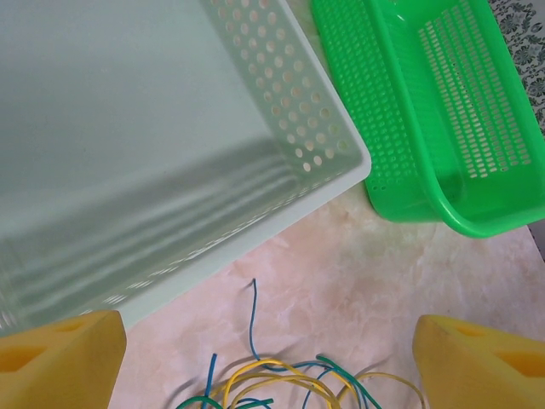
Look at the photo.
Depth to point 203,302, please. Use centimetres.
24.9
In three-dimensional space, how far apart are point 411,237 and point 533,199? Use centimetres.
15.4
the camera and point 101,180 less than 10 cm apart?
no
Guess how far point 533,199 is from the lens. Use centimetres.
39.3
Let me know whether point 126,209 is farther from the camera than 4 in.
yes
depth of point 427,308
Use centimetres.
37.0
